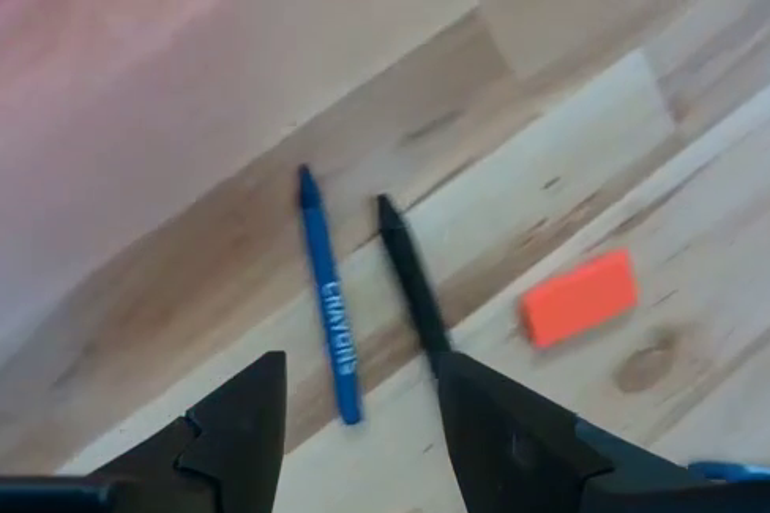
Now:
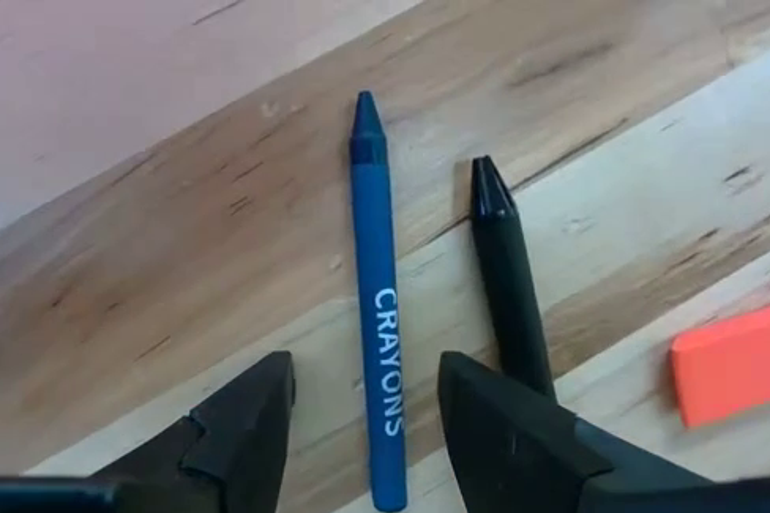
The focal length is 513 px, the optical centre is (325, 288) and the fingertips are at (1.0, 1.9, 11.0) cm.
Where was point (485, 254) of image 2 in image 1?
[394, 253]
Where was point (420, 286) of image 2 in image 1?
[355, 277]
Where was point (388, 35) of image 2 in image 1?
[318, 125]
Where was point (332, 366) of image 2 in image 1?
[304, 333]
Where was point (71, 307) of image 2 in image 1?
[140, 317]
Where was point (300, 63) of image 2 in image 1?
[265, 150]
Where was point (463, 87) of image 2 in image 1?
[368, 151]
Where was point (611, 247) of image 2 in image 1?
[476, 237]
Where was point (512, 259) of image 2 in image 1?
[412, 255]
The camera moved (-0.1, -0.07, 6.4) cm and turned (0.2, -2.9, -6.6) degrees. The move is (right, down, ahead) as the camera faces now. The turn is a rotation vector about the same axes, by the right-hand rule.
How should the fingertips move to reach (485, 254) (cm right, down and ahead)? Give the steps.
In image 1: (394, 253)
Lens distortion: small
Corrected for the turn = (394, 253) rotated by (-0.2, 2.9, 6.6) degrees = (424, 264)
Disparity in x = 424 - 485 = -61 px
Pixels from centre = 424 - 325 = 99 px
Depth = (focal length * move right - pixels from centre * move ahead) / disparity = (513 * (-0.1) - 99 * 6.4) / (-61) = (-51.3 - 633.6) / (-61) = -684.9 / (-61) = 11.2 cm
Right of the camera = (x - centre x) * depth / focal length = (485 - 325) * 11.2 / 513 = 3.5 cm
Down from the camera = (y - centre y) * depth / focal length = (254 - 288) * 11.2 / 513 = -0.7 cm
Offset = (right, down, depth) - fingertips = (3.5, -0.7, 11.2) - (1.0, 1.9, 11.0) = (2.5, -2.6, 0.2) cm
If I closed now, would that point be between the fingertips? no
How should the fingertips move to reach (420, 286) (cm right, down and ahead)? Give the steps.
In image 1: (355, 277)
Lens distortion: small
Corrected for the turn = (355, 277) rotated by (-0.2, 2.9, 6.6) degrees = (382, 284)
Disparity in x = 382 - 420 = -38 px
Pixels from centre = 382 - 325 = 57 px
Depth = (focal length * move right - pixels from centre * move ahead) / disparity = (513 * (-0.1) - 57 * 6.4) / (-38) = (-51.3 - 364.8) / (-38) = -416.1 / (-38) = 11.0 cm
Right of the camera = (x - centre x) * depth / focal length = (420 - 325) * 11.0 / 513 = 2.0 cm
Down from the camera = (y - centre y) * depth / focal length = (286 - 288) * 11.0 / 513 = 0.0 cm
Offset = (right, down, depth) - fingertips = (2.0, 0.0, 11.0) - (1.0, 1.9, 11.0) = (1.0, -1.9, 0.0) cm
If I closed now, would that point be between the fingertips? no
